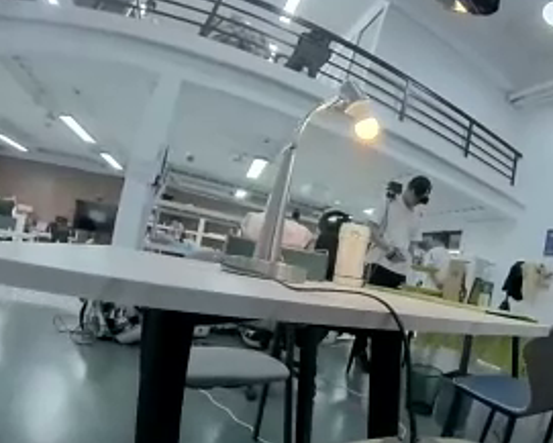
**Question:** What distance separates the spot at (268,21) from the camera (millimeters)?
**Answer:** 3744

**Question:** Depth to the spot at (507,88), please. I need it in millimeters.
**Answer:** 4526

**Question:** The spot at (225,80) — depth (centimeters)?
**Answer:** 330.7

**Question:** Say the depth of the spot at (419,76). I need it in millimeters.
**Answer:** 4177

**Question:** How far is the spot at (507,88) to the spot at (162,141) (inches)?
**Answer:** 217.8

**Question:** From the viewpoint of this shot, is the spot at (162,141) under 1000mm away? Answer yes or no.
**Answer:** no

